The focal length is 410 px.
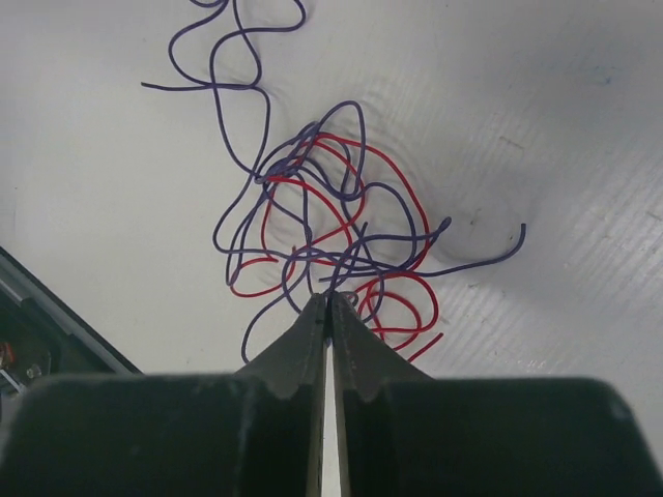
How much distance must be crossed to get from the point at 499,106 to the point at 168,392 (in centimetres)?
16.8

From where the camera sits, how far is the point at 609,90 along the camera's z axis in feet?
0.475

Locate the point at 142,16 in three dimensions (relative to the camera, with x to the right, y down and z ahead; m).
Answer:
(-0.112, -0.141, 0.236)

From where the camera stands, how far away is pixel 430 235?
187 millimetres

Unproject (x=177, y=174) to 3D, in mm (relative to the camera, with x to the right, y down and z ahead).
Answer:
(-97, -50, 252)

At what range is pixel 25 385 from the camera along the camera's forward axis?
41.1 cm

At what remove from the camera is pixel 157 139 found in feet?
0.830

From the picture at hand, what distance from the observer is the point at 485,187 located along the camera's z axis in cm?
17.2

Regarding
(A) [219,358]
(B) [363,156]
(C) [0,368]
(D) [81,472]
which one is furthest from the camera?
(C) [0,368]

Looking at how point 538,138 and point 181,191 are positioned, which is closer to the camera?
point 538,138

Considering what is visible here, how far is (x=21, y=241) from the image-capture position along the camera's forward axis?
0.362 m

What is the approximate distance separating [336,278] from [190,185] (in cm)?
11.2

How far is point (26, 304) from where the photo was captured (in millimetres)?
380

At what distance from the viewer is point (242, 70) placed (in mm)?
213

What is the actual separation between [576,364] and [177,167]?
0.783 feet

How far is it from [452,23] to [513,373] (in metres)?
0.154

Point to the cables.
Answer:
(321, 238)

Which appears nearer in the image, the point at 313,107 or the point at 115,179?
the point at 313,107
